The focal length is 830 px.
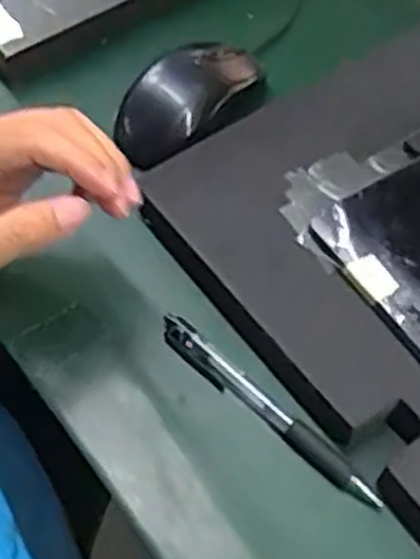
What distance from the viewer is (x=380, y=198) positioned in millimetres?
450

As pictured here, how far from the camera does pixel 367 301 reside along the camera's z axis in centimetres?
41.9

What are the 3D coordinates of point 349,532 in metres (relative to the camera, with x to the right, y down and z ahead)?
(0.063, 0.115, 0.385)

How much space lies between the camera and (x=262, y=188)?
46.0 centimetres

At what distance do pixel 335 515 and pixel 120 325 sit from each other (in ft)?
0.471

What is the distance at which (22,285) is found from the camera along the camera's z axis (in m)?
0.445

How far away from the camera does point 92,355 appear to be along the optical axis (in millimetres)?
430

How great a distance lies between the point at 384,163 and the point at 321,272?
3.20 inches

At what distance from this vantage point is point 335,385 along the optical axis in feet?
1.304

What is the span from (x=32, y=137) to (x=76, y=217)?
40mm

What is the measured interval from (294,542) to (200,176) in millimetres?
200

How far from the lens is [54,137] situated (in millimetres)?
364

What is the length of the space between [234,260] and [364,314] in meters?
0.071

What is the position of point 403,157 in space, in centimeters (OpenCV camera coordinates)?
(10.7, -6.8, 46.5)

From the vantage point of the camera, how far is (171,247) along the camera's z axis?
0.463 meters

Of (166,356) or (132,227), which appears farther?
(132,227)

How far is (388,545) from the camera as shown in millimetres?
381

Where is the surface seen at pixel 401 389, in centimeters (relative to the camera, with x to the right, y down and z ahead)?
(8.9, 5.1, 39.4)
